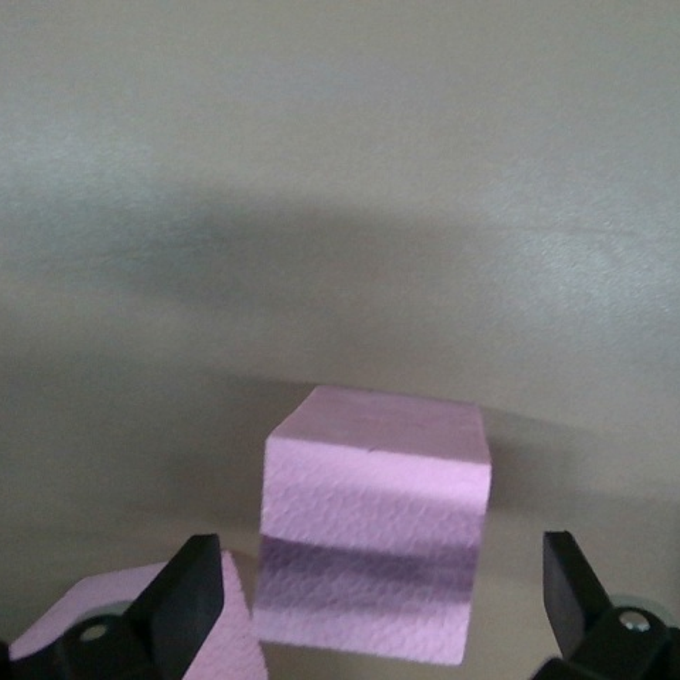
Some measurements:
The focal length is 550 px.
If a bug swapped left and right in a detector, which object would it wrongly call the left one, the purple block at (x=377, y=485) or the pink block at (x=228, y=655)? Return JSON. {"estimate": "the purple block"}
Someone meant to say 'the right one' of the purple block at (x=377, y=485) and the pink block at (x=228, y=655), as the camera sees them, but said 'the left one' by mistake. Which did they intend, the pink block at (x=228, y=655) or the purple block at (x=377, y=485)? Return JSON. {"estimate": "the purple block"}
